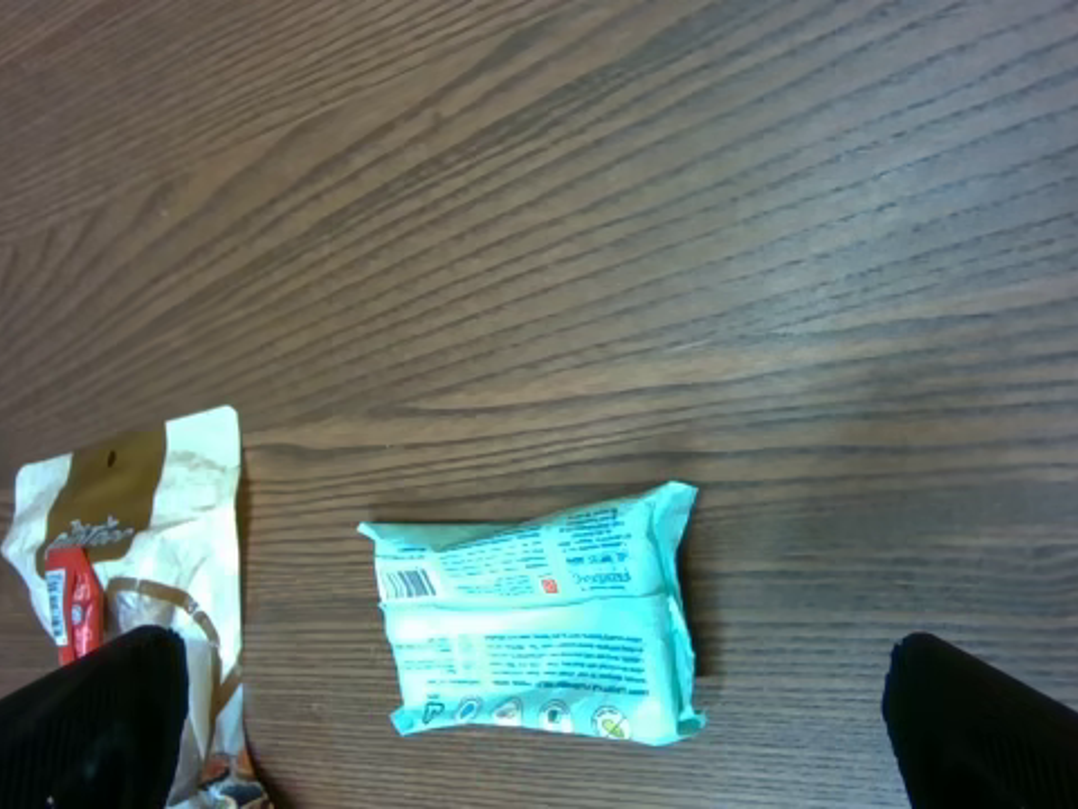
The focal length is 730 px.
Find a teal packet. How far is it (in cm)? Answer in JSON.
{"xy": [535, 625], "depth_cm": 23.5}
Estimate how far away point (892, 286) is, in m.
0.207
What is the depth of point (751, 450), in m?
0.227
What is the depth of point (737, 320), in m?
0.226
